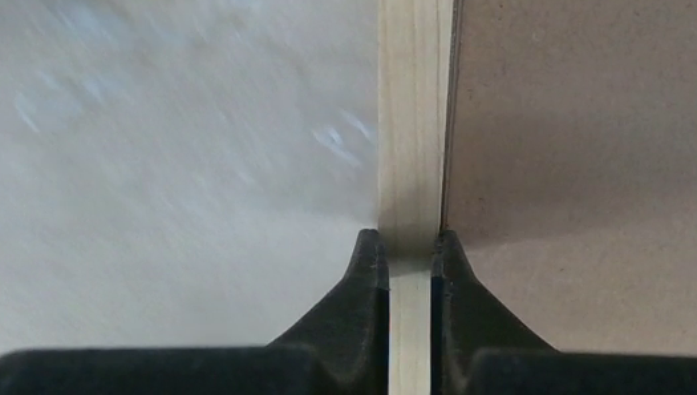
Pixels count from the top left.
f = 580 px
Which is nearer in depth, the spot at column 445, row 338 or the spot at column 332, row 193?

The spot at column 445, row 338

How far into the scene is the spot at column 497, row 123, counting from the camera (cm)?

14.3 cm

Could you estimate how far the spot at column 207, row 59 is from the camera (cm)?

14.7 cm

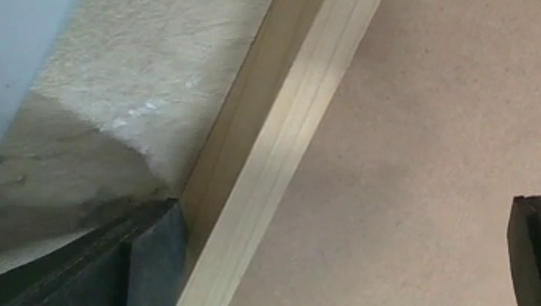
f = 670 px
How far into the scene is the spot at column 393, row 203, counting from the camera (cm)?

18.1 cm

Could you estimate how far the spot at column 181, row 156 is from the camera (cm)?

15.3 cm

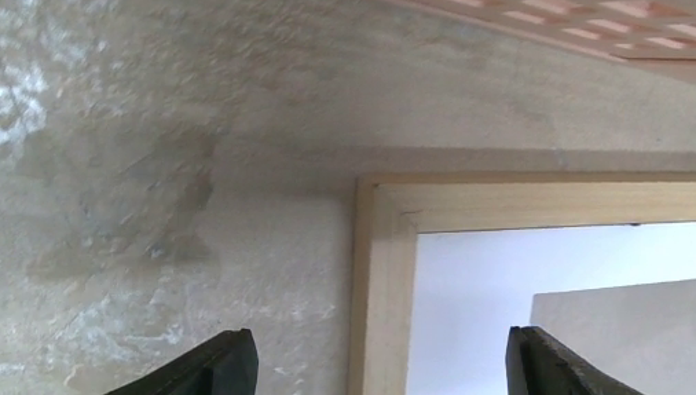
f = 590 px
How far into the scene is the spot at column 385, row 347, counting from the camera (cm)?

19.2 cm

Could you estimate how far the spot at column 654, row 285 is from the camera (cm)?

23.3 cm

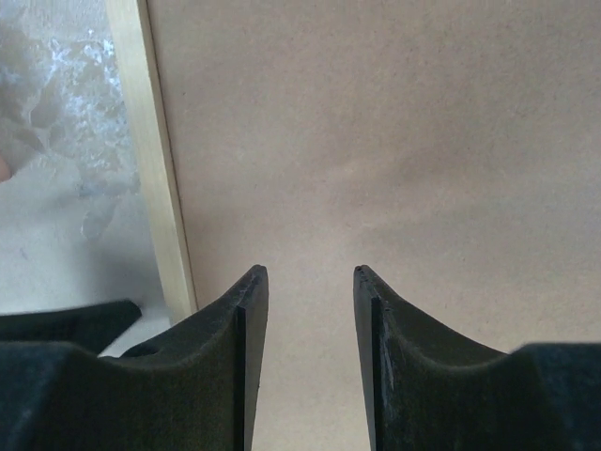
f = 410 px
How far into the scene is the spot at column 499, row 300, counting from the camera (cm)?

19.2 cm

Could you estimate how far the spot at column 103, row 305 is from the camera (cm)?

23.8 cm

